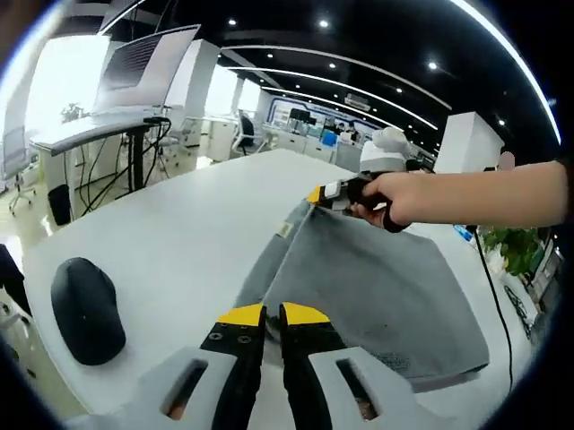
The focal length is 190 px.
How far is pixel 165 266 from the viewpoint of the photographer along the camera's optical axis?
15.8cm

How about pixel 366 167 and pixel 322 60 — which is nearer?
pixel 366 167

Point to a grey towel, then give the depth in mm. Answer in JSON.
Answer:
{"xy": [377, 287], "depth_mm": 193}

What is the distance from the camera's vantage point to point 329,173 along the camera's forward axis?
761 mm

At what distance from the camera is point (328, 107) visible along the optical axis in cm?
559.1

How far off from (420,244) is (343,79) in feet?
17.795

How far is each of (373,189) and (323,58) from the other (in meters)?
4.776

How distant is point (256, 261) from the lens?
0.663 ft

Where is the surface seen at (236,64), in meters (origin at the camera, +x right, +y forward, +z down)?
(-1.294, 4.172, -4.619)

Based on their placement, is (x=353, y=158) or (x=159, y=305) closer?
(x=159, y=305)

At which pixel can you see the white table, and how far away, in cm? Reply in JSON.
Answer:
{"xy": [179, 233], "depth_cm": 20.6}

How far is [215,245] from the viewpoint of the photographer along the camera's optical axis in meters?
0.207

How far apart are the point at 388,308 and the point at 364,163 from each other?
18.6cm

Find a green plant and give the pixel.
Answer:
(516, 246)

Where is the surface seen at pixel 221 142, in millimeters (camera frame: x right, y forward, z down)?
(-1048, 3103, -1355)

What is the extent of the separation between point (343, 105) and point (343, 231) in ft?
22.238

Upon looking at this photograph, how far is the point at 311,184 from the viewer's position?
0.533 metres

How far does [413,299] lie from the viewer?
182 mm

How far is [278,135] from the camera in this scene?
2.725 m

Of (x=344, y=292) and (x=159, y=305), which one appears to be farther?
(x=344, y=292)
